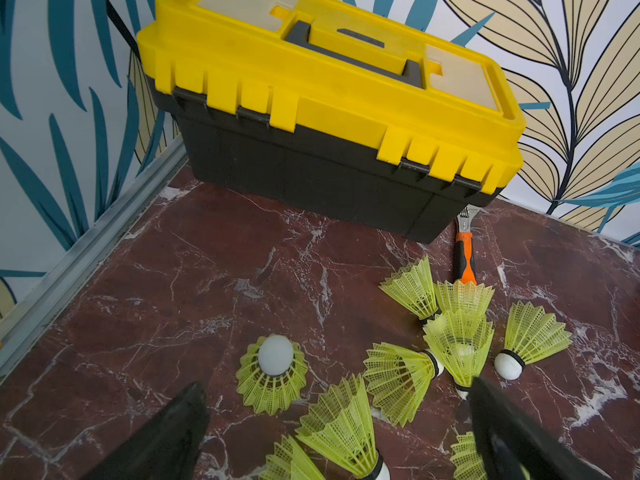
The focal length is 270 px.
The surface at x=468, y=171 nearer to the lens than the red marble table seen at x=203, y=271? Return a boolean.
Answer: True
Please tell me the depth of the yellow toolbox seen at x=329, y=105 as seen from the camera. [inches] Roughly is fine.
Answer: 9 inches.
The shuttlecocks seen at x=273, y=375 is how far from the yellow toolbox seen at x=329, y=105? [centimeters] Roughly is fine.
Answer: Estimated: 21 centimeters.
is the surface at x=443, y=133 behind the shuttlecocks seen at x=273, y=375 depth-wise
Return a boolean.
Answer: True
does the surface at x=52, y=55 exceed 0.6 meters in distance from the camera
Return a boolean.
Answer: False
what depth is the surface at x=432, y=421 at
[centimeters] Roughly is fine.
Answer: Roughly 26 centimeters from the viewpoint.
